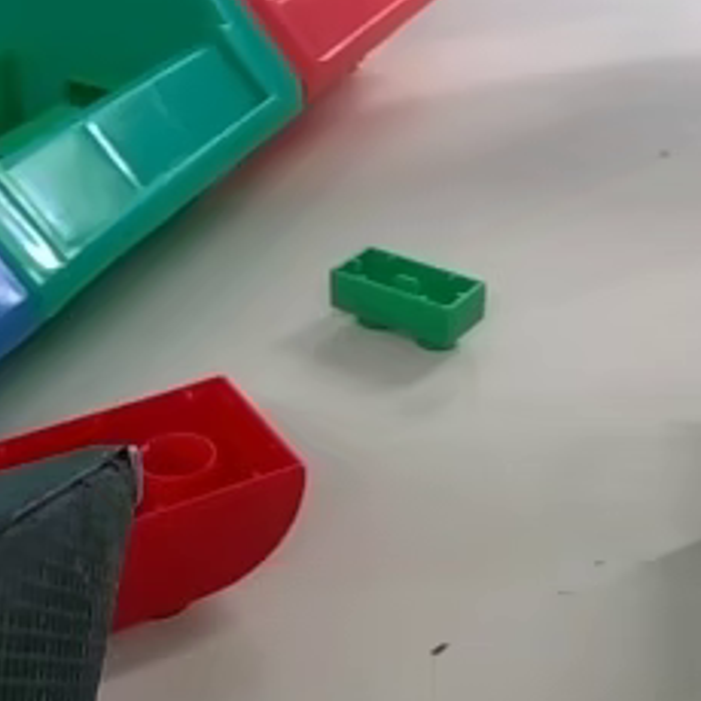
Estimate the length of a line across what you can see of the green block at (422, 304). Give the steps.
Physical size ≈ 3.3 cm
Edge pixels: (334, 277), (480, 322)
Size in the image = √((480 - 334)² + (322 - 277)²) = 153 px
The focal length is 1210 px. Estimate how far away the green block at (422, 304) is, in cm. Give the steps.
Depth = focal length · physical size / size in the image = 1210 · 3.3 / 153 = 26.1 cm
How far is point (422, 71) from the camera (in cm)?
41.2
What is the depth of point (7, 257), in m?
0.21
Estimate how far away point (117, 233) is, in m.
0.24
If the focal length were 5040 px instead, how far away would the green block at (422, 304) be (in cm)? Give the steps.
Depth = focal length · physical size / size in the image = 5040 · 3.3 / 153 = 108.7 cm
